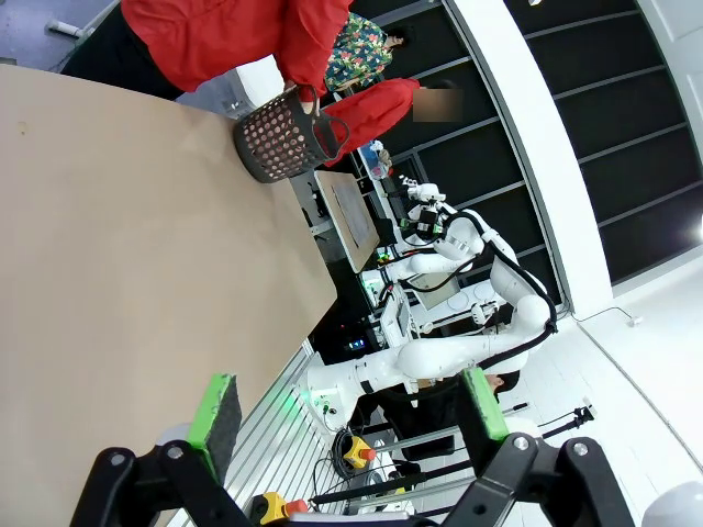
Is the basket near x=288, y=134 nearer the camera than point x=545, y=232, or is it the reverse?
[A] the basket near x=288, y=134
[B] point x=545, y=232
[A] the basket near x=288, y=134
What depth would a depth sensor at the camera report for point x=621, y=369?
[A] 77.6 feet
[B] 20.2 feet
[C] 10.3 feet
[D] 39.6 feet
[C] 10.3 feet
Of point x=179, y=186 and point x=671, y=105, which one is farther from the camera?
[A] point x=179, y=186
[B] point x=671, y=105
[B] point x=671, y=105
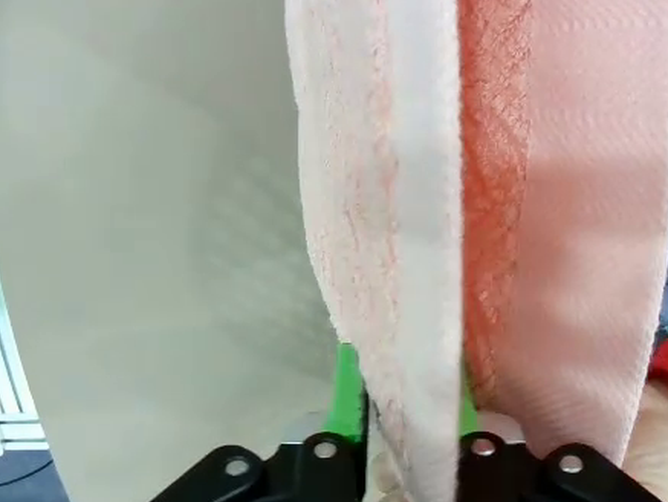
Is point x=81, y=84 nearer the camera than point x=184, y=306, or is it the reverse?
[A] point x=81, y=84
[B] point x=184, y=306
[A] point x=81, y=84
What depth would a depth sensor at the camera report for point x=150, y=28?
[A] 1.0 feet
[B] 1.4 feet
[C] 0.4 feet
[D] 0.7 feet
[B] 1.4 feet
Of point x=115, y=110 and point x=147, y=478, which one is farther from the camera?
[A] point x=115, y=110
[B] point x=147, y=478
[B] point x=147, y=478
